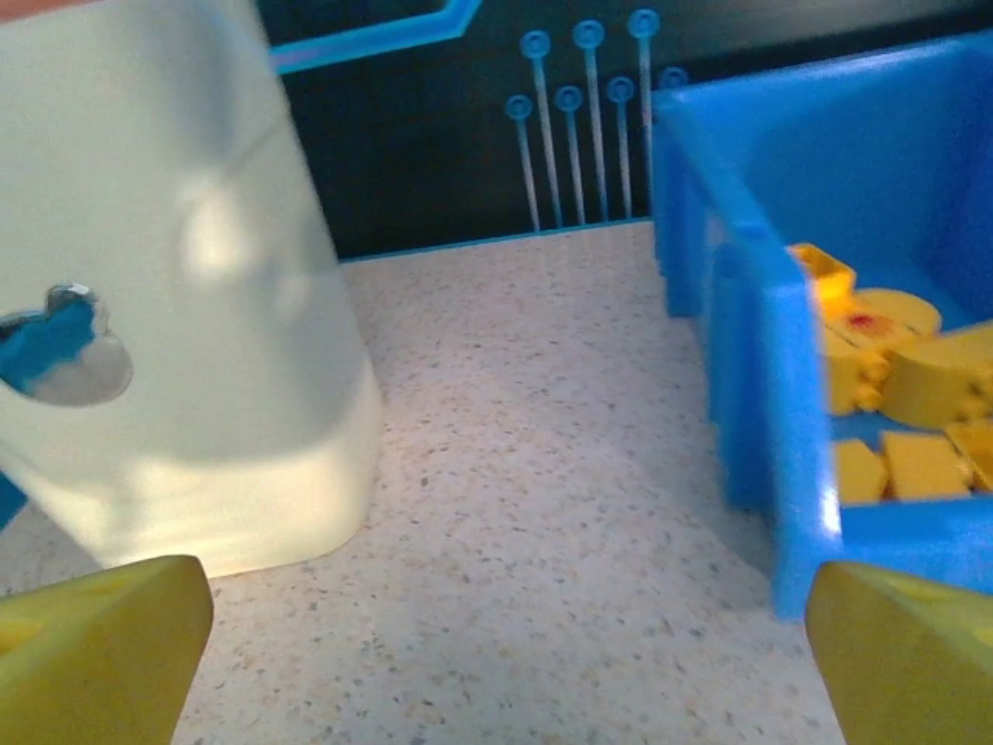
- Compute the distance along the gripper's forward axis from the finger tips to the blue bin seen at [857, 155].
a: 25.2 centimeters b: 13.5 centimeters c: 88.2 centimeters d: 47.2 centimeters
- a
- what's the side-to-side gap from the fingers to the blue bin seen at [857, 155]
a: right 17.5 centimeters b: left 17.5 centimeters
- a
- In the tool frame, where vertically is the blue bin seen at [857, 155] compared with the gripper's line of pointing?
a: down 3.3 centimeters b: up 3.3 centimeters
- b
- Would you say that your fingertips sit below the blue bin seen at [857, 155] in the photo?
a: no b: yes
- b
